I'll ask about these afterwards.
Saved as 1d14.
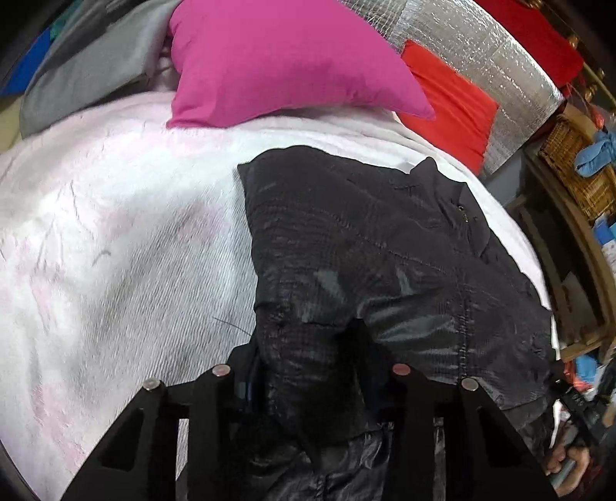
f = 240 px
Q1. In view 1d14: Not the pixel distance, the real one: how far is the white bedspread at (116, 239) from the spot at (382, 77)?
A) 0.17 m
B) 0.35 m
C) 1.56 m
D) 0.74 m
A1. B

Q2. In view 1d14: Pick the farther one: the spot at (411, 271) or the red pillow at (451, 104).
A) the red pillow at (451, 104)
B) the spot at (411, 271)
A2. A

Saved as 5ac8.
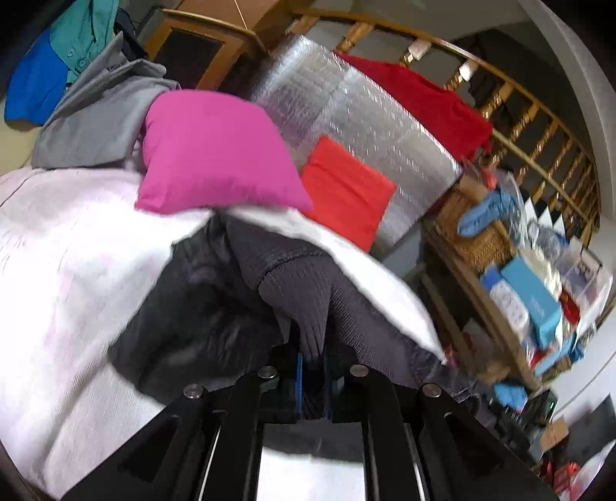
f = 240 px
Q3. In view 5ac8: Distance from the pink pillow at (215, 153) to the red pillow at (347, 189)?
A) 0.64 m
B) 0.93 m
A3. A

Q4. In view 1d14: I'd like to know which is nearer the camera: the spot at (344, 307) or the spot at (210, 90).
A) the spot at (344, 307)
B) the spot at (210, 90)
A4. A

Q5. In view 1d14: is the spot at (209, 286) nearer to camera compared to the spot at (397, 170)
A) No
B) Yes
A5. B

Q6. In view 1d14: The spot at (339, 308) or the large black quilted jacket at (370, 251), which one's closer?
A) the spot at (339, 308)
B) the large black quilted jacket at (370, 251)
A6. A

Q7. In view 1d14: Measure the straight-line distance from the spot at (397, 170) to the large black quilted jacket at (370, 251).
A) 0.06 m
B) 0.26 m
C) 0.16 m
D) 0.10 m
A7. C

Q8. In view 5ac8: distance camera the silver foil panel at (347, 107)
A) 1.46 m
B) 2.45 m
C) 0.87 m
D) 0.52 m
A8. C

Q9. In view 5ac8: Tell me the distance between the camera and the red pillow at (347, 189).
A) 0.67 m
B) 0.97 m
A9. B

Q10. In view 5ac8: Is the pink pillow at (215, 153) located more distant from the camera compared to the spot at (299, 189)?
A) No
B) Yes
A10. A

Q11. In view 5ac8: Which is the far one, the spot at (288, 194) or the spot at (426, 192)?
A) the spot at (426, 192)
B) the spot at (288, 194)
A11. A

